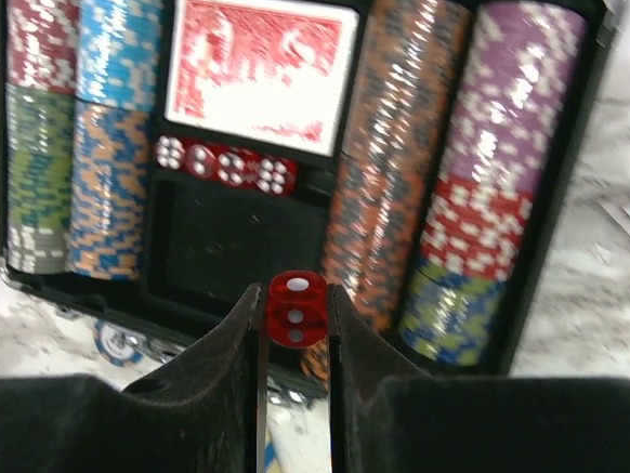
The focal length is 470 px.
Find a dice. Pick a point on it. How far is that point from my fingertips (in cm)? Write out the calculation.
Where the fingertips would meet: pixel (302, 295), depth ~ 14.9 cm
Dice: pixel (298, 287), depth ~ 13.8 cm
Ahead = object depth - fingertip depth = 13.8 - 14.9 = -1.1 cm
Right of the fingertips ~ -0.1 cm
Down from the fingertips ~ -0.4 cm
Distance = sqrt(ahead**2 + right**2 + down**2) = sqrt((-1.1)**2 + (-0.1)**2 + (-0.4)**2) = 1.2 cm
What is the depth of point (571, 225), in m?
0.22
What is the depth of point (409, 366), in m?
0.08
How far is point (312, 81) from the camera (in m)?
0.22
